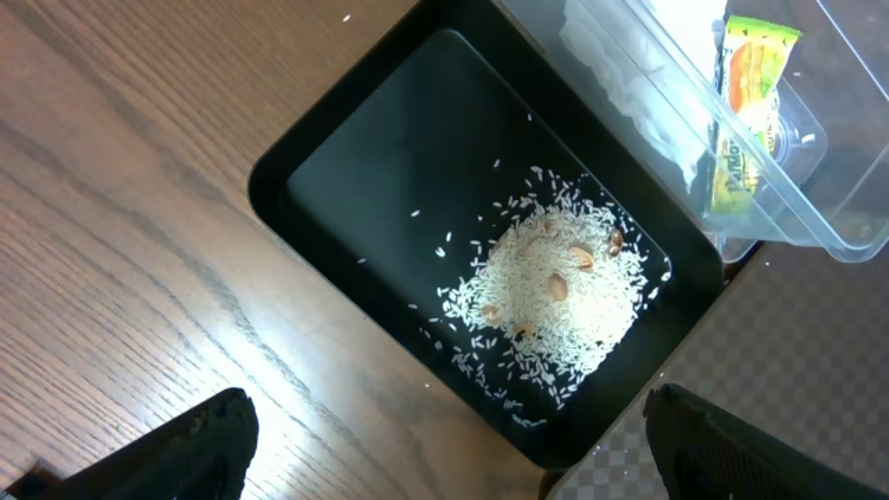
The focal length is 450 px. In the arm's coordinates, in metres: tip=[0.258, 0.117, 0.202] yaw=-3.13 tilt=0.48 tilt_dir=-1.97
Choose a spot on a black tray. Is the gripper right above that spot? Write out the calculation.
Black tray: at (391, 152)
Going straight down, the gripper lands at: (381, 296)
Error right in the image ≈ 0.005 m
Error up in the image ≈ 0.096 m
Image right, in the arm's axes = (cos(yaw), sin(yaw)) = (cos(-3.13), sin(-3.13)) = (-1.000, -0.012)
Image up, in the arm's axes = (-sin(yaw), cos(yaw)) = (0.012, -1.000)
Move = error right × image right + error up × image up = 0.005 × (-1.000, -0.012) + 0.096 × (0.012, -1.000) = (-0.004, -0.096) m
New position = tip + move = (0.258, 0.117) + (-0.004, -0.096) = (0.254, 0.021) m
Distance to move = √((-0.004)² + (-0.096)²) = 0.096 m
Lined up (within 0.02 m)? 0.096 ≥ 0.02, so no
